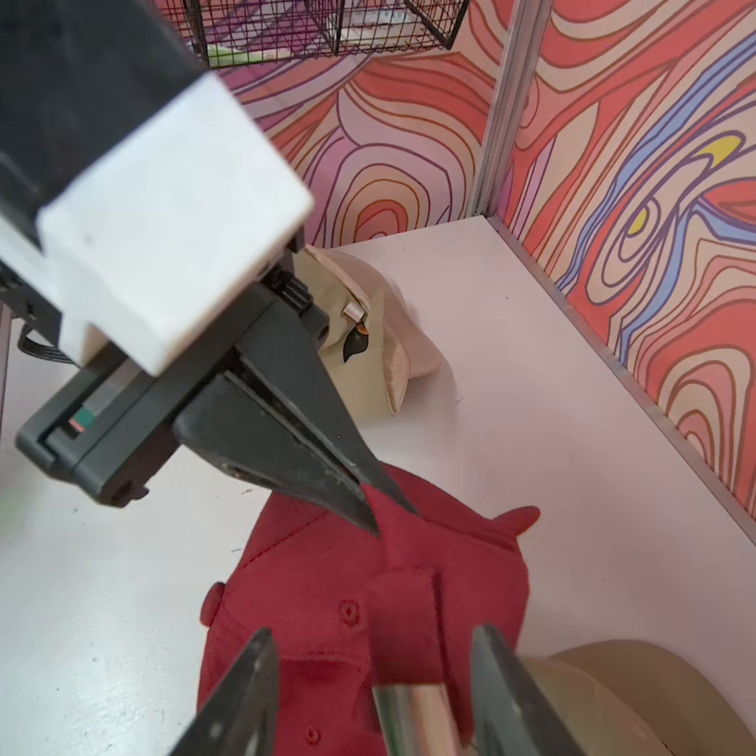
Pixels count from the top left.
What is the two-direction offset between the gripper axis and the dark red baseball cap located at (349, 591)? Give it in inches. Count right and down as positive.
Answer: -0.4, 1.4
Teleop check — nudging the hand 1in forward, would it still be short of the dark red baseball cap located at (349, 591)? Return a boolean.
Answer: true
